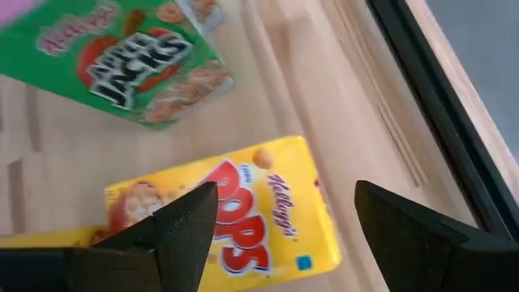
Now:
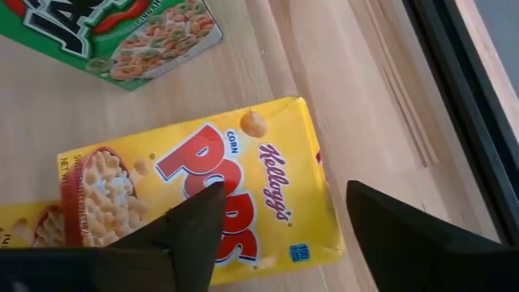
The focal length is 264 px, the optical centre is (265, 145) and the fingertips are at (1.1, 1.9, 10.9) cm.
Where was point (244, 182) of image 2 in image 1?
[256, 206]
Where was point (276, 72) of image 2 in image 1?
[280, 108]
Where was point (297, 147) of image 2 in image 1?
[298, 176]
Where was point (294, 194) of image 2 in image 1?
[298, 215]
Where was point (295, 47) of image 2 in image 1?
[296, 85]
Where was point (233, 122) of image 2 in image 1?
[247, 157]
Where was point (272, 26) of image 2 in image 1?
[276, 70]
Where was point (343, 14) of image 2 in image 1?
[338, 60]
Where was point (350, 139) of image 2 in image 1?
[348, 165]
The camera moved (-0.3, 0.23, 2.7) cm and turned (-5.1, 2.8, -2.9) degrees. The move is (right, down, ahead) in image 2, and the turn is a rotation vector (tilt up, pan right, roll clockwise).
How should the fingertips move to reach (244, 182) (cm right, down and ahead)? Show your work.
Match in image 1: (256, 206)
Lens distortion: small
Without the rotation = (256, 206) rotated by (5.1, -2.8, 2.9) degrees = (241, 181)
Disparity in x = 241 − 244 = -3 px, too small to triangulate
Depth ≈ 10.7 cm
Right of the camera = (x − centre x) × depth ÷ focal length = (244 − 265) × 10.7 ÷ 264 = -0.9 cm
Down from the camera = (y − centre y) × depth ÷ focal length = (182 − 145) × 10.7 ÷ 264 = 1.5 cm
From the fingertips = (right, down, depth) − fingertips = (-0.9, 1.5, 10.7) − (1.1, 1.9, 10.9) = (-2.0, -0.4, -0.2) cm
Is that point where the fingertips would close? yes
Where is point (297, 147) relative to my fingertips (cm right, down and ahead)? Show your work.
Match in image 1: (298, 176)
Lens distortion: small
Without the rotation = (298, 176) rotated by (5.1, -2.8, 2.9) degrees = (284, 154)
Disparity in x = 284 − 297 = -13 px
Pixels from centre = 284 − 265 = 19 px
Depth = (focal length × move right − pixels from centre × move ahead) ÷ disparity = (264 × (-0.3) − 19 × 2.7) ÷ (-13) = (-79.2 − 51.3) ÷ (-13) = -130.5 ÷ (-13) = 10.0 cm
Right of the camera = (x − centre x) × depth ÷ focal length = (297 − 265) × 10.0 ÷ 264 = 1.2 cm
Down from the camera = (y − centre y) × depth ÷ focal length = (147 − 145) × 10.0 ÷ 264 = 0.1 cm
From the fingertips = (right, down, depth) − fingertips = (1.2, 0.1, 10.0) − (1.1, 1.9, 10.9) = (0.1, -1.8, -0.9) cm
Is that point where the fingertips would close? no
